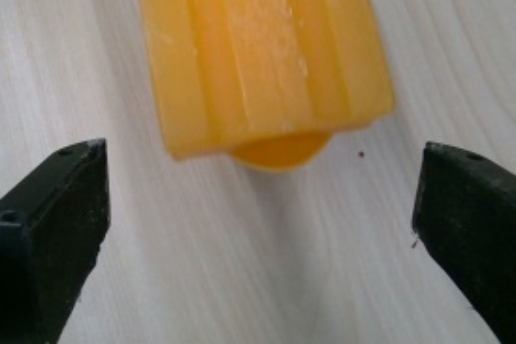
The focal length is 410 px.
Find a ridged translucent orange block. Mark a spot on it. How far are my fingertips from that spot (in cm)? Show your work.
Where the fingertips would meet: at (254, 155), depth ≈ 11.2 cm
Ridged translucent orange block: at (270, 70), depth ≈ 12.7 cm
Ahead = object depth - fingertip depth = 12.7 - 11.2 = 1.5 cm
Right of the fingertips ≈ 0.6 cm
Down from the fingertips ≈ -2.5 cm
Total distance = √(ahead² + right² + down²) = √(1.5² + 0.6² + (-2.5)²) = 3.0 cm
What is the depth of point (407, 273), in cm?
19.2
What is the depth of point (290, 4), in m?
0.131
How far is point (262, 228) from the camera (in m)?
0.195
